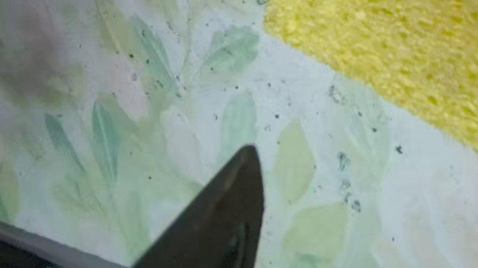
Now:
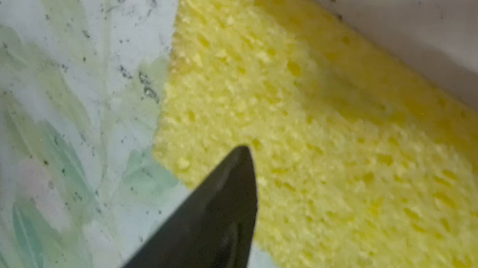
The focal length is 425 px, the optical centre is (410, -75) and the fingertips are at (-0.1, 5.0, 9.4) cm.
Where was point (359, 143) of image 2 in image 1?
out of view
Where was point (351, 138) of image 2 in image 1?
out of view
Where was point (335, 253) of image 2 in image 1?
[428, 61]
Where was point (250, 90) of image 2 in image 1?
out of view
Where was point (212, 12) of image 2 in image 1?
out of view
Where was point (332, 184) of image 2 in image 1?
out of view
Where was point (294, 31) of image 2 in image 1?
out of view
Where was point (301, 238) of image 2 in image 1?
[398, 57]
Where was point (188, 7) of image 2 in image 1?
out of view
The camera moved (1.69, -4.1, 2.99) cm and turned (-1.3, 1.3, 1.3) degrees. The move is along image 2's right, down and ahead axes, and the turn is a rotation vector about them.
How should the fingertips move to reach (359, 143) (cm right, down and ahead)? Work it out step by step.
In image 1: out of view, so can't triangulate
Depth ≈ 10.4 cm
Right of the camera ≈ -1.3 cm
Down from the camera ≈ 5.0 cm
From the fingertips = (right, down, depth) - fingertips = (-1.3, 5.0, 10.4) - (-0.1, 5.0, 9.4) = (-1.2, 0.0, 1.0) cm
Between the fingers? maybe
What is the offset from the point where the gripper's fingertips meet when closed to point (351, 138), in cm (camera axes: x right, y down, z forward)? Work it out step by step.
In image 1: out of view, so can't triangulate
Depth ≈ 10.5 cm
Right of the camera ≈ -1.5 cm
Down from the camera ≈ 4.9 cm
From the fingertips = (right, down, depth) - fingertips = (-1.5, 4.9, 10.5) - (-0.1, 5.0, 9.4) = (-1.4, -0.1, 1.1) cm
Between the fingers? maybe
